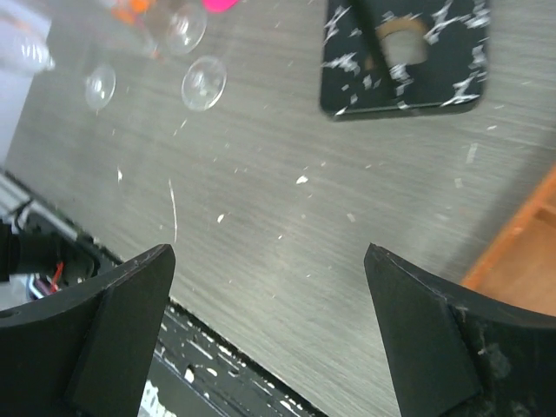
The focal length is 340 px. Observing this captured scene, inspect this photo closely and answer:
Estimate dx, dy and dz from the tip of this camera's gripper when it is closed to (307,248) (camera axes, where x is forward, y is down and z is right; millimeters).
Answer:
(190, 18, 37)

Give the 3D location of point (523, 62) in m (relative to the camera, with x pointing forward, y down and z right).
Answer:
(0.272, -0.121, 0.202)

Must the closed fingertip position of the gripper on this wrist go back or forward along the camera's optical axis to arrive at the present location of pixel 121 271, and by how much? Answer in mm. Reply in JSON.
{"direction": "back", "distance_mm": 41}

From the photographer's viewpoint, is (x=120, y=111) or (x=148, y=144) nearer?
(x=148, y=144)

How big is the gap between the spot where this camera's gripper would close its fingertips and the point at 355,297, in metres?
0.191

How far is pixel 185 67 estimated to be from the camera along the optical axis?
44.5 cm

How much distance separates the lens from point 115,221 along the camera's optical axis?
47.4cm

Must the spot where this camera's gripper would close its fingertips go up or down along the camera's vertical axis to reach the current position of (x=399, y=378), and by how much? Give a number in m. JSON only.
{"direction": "down", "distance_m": 0.037}

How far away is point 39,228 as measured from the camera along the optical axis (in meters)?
0.543

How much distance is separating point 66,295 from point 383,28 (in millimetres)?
331

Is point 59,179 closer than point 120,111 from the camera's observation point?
No

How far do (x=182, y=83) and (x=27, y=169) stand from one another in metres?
0.362

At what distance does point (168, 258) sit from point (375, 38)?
0.187 m

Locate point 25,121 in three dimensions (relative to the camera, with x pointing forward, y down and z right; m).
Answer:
(0.616, -0.167, -0.452)

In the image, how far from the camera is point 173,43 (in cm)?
46.0

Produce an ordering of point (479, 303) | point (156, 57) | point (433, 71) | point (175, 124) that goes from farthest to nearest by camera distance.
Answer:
1. point (156, 57)
2. point (175, 124)
3. point (433, 71)
4. point (479, 303)

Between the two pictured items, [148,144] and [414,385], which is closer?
[414,385]

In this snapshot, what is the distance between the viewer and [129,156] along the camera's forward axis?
47.5 cm

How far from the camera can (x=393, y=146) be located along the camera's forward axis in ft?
1.026

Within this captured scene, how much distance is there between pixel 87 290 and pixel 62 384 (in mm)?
26

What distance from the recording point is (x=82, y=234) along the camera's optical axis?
1.668ft

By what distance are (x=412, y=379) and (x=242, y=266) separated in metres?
0.280

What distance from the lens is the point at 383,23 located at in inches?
12.21

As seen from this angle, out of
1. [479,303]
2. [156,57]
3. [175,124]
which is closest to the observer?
[479,303]

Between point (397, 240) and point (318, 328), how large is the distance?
0.368 ft

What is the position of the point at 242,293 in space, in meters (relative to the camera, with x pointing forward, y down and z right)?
(0.368, 0.087, -0.033)

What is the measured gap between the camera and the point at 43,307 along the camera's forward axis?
0.261 ft
